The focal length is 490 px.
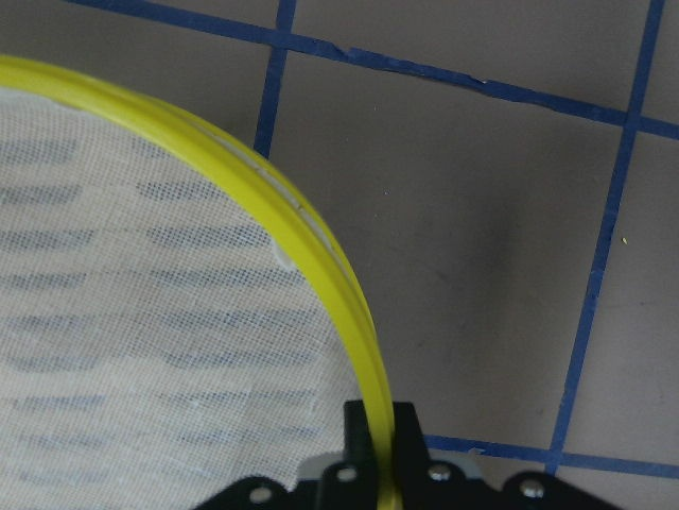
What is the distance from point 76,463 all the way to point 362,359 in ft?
0.42

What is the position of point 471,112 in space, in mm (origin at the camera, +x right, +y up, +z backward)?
(82, 90, -310)

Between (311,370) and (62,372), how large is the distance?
0.299 ft

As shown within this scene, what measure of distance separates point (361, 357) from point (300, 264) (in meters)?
0.03

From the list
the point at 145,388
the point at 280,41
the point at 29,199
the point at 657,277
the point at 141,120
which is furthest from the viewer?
the point at 657,277

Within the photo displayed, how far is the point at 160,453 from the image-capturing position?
0.18 meters

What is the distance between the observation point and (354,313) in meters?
0.13

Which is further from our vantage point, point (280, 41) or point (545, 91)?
point (545, 91)

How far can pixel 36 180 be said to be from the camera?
15.4 cm

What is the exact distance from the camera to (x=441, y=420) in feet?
1.09

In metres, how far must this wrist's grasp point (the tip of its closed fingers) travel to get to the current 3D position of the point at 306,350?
0.04

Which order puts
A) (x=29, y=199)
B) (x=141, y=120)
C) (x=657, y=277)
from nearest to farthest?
(x=141, y=120) → (x=29, y=199) → (x=657, y=277)

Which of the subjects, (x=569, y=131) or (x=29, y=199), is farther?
(x=569, y=131)

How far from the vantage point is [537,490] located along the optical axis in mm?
104

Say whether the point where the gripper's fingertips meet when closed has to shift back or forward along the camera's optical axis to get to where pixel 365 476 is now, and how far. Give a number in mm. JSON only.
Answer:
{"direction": "back", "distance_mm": 47}

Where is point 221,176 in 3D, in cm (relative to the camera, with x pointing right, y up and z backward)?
(-2.9, 1.9, -11.7)

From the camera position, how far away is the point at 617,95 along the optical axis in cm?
31.9

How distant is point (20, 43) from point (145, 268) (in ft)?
0.67

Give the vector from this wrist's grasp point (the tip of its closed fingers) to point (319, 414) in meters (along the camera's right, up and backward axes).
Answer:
(-0.019, 0.003, -0.010)

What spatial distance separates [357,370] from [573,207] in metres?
0.25

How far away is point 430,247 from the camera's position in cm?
31.7

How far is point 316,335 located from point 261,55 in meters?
0.20

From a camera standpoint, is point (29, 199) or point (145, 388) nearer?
point (29, 199)

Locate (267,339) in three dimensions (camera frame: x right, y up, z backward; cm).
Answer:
(-2.5, -2.9, -16.8)

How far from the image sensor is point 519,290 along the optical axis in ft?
1.07

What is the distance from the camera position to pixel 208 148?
0.382 feet

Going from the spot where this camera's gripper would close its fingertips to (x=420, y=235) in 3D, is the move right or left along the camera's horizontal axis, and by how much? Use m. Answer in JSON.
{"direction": "right", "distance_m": 0.039}
